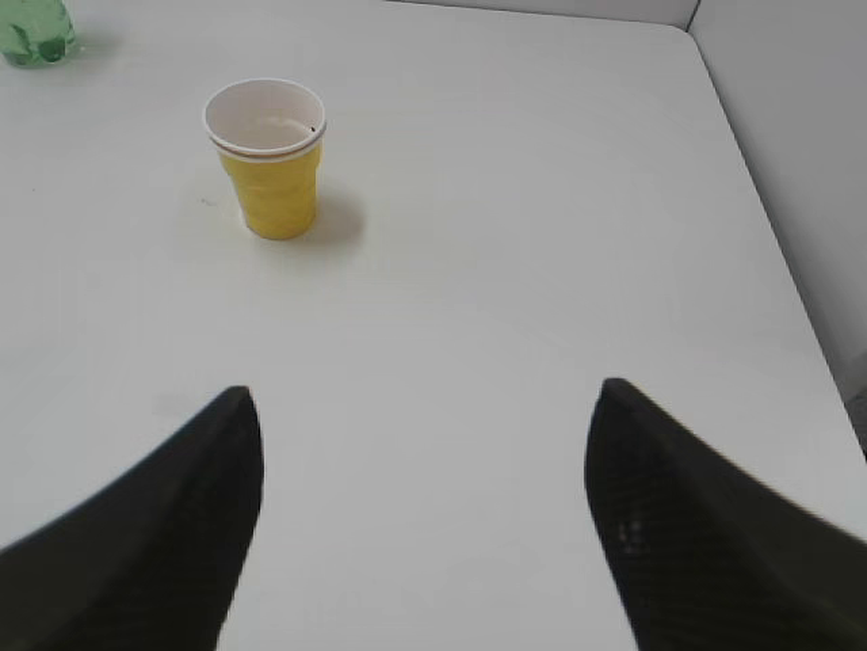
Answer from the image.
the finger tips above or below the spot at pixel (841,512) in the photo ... Above
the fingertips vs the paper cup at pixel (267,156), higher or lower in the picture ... Lower
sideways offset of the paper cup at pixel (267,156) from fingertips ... Left 86 mm
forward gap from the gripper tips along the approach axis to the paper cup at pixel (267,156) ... 275 mm
